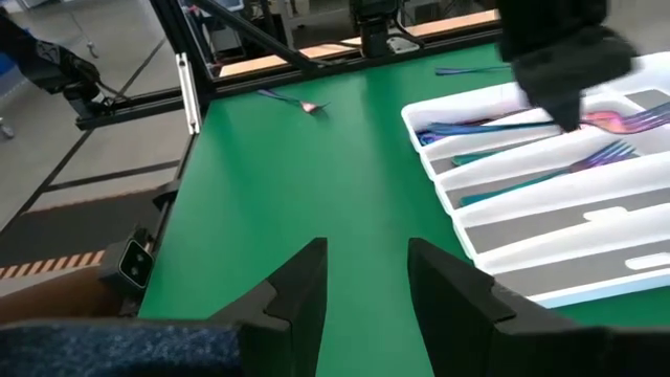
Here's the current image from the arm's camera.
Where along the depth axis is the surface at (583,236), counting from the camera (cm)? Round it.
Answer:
31 centimeters
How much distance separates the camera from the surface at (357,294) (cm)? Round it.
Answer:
33 centimeters
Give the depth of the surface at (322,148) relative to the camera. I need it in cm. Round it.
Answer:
51 centimeters
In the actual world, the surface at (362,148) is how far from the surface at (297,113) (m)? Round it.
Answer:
0.17 meters
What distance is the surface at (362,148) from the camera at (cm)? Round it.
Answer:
49 centimeters
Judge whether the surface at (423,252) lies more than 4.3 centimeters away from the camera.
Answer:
yep
